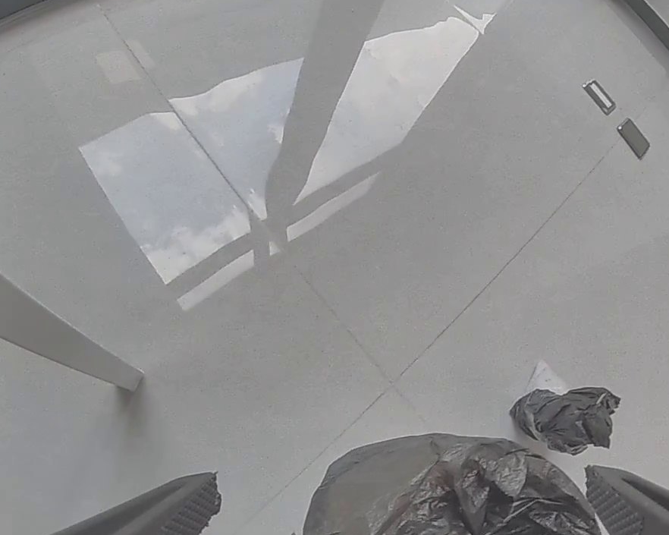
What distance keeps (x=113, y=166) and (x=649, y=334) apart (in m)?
1.032

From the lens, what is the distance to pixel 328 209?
22.38 inches

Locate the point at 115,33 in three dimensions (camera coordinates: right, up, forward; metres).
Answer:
(-0.378, 0.392, 0.573)

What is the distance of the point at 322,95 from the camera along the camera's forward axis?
2.119 ft

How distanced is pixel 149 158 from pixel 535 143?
2.483 ft

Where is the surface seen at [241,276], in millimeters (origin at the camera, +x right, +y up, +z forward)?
(-118, -11, 497)

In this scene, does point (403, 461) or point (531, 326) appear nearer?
point (403, 461)

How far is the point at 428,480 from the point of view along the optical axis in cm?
23.4

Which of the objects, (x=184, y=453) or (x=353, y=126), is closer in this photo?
(x=184, y=453)

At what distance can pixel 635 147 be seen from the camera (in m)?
0.951

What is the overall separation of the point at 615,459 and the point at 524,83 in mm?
871

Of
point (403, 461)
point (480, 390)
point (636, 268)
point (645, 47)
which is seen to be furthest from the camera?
point (645, 47)

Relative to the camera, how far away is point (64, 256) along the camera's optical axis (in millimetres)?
440

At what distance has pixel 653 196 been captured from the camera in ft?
2.909

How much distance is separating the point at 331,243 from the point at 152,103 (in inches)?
13.59

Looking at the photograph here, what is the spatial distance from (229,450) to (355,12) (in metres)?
0.842

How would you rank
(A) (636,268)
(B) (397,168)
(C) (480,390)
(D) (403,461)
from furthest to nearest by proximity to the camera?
(A) (636,268)
(B) (397,168)
(C) (480,390)
(D) (403,461)

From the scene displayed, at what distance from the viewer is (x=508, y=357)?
0.559 m

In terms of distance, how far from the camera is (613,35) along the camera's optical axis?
1295 millimetres

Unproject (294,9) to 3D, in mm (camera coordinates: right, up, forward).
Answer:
(-91, 515, 711)

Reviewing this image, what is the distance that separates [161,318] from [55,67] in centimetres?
44.9

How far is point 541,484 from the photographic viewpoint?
253 millimetres

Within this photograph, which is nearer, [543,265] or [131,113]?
[131,113]
